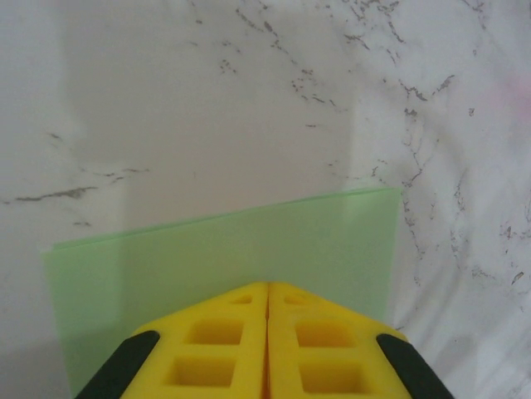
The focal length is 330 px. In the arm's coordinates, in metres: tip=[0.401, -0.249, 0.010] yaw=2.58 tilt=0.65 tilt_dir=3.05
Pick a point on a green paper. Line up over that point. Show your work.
Green paper: pixel (327, 245)
Going straight down, the gripper lands at: (267, 299)
Gap right in the picture ≈ 0.021 m
Gap up in the picture ≈ 0.013 m
Picture right, in the arm's axes = (cos(yaw), sin(yaw)) = (cos(2.58), sin(2.58)) = (-0.846, 0.533)
Picture up, in the arm's axes = (-sin(yaw), cos(yaw)) = (-0.533, -0.846)
Move = gap right * picture right + gap up * picture up = 0.021 * (-0.846, 0.533) + 0.013 * (-0.533, -0.846) = (-0.025, 0.000) m
Target = tip + move = (0.401, -0.249) + (-0.025, 0.000) = (0.376, -0.249) m
Distance to move = sqrt((-0.025)^2 + 0.000^2) = 0.025 m
Lined up already (within 0.02 m)? 0.025 >= 0.02, so no
